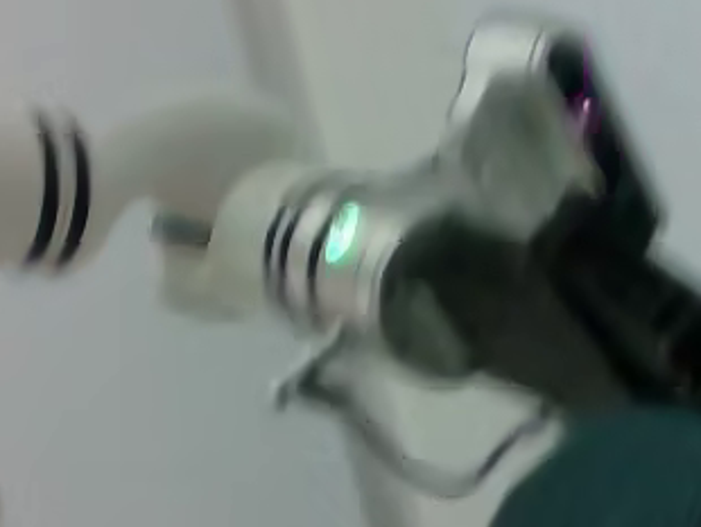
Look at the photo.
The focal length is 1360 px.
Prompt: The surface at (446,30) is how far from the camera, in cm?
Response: About 108.9 cm.

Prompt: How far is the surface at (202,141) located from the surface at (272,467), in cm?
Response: About 94.3 cm.

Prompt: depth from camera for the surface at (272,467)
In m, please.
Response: About 1.480 m.

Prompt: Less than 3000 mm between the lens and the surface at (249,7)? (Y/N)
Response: Y.

